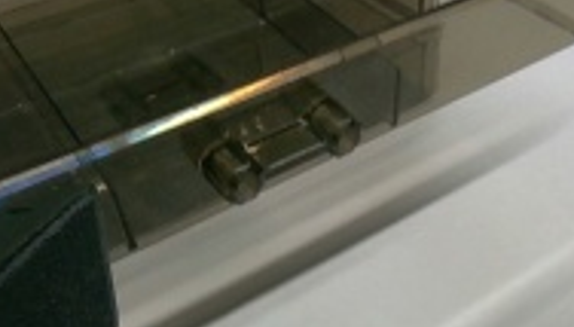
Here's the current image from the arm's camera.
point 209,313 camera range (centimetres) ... 22
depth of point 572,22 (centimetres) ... 19
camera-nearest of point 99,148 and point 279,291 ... point 99,148
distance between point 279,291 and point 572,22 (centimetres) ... 12
